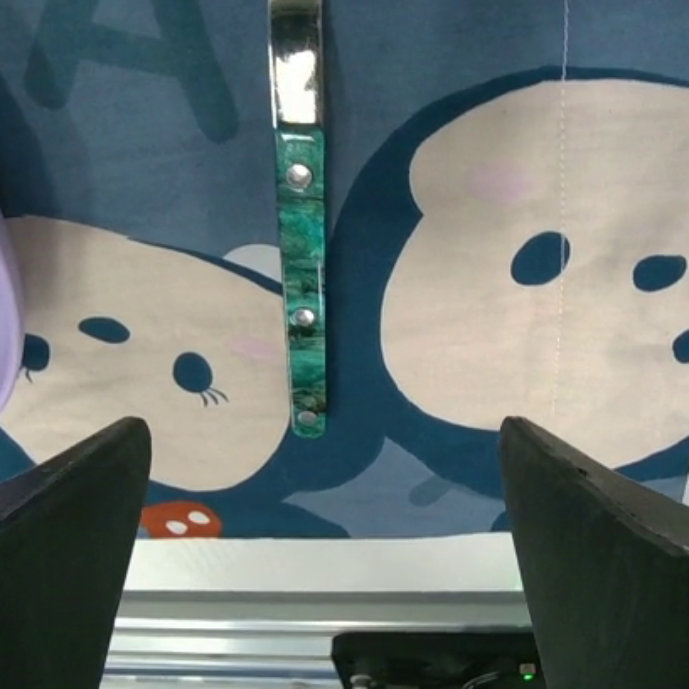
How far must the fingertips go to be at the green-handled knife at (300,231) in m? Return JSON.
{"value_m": 0.054}
